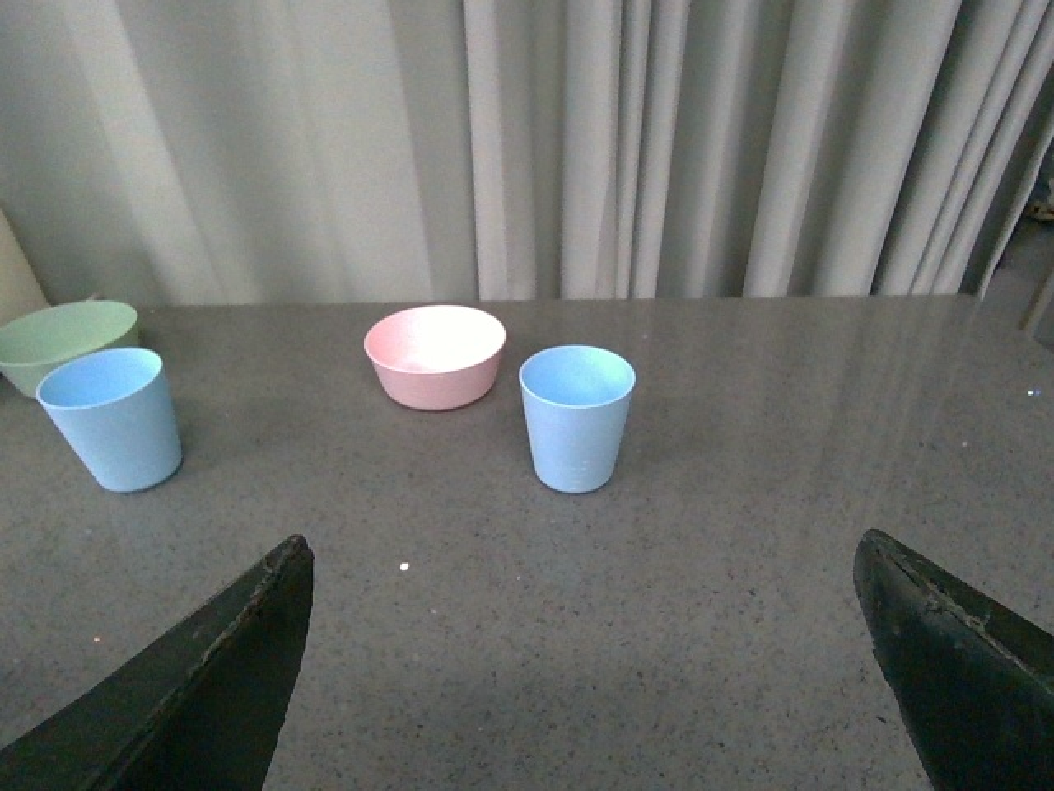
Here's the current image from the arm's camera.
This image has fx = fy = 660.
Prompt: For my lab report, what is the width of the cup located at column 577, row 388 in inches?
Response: approximately 2.5 in

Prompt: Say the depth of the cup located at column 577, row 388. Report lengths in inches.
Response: approximately 18.6 in

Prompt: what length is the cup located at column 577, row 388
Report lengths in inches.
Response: approximately 4.0 in

